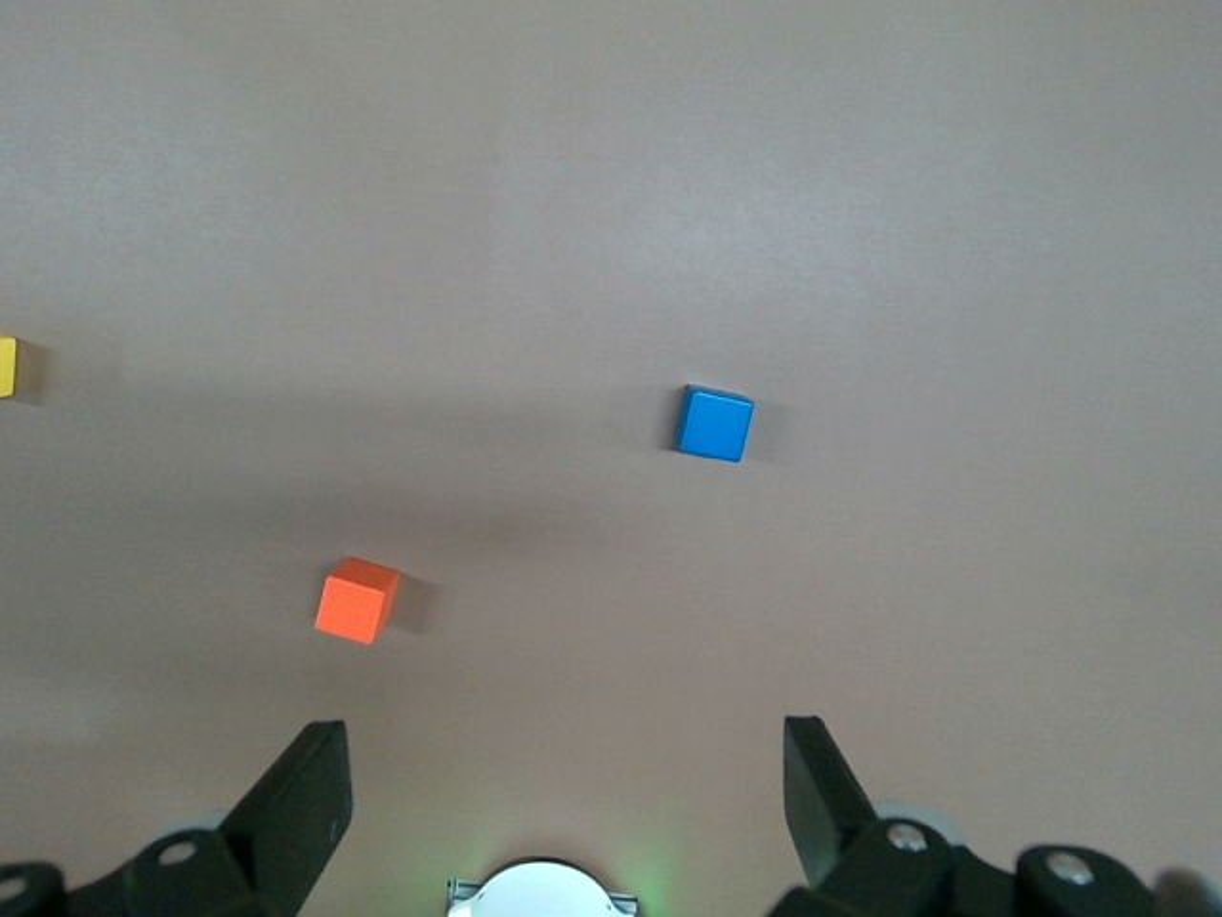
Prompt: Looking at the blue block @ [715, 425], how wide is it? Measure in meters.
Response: 0.054

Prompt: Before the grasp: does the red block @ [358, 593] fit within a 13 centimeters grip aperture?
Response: yes

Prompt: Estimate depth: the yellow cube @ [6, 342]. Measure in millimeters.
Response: 601

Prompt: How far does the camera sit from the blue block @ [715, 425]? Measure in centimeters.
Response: 58.3

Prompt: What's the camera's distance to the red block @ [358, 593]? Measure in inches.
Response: 23.9

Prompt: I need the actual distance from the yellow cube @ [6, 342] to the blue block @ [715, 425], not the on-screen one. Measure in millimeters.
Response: 582

